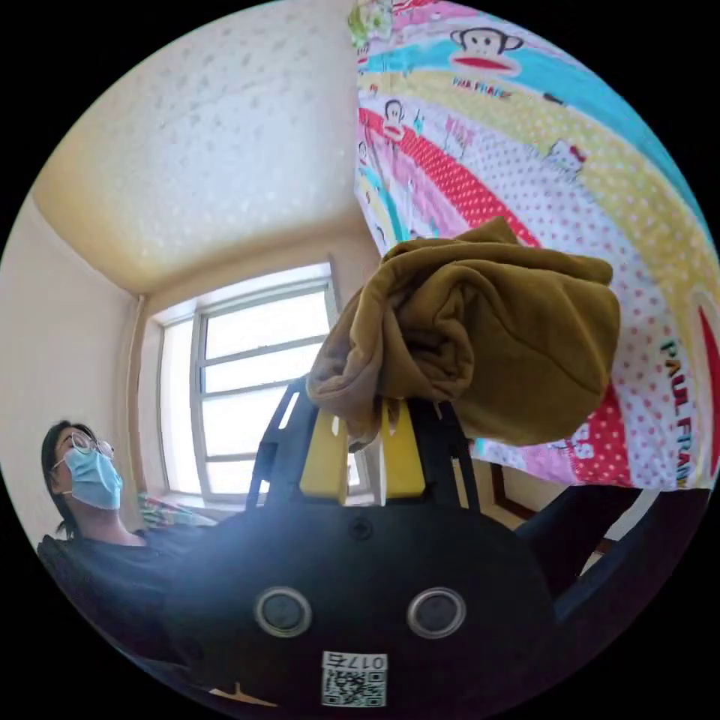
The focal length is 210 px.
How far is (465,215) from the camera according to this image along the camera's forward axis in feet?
0.917

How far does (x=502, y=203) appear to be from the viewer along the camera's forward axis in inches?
7.69

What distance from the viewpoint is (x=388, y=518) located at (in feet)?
0.152
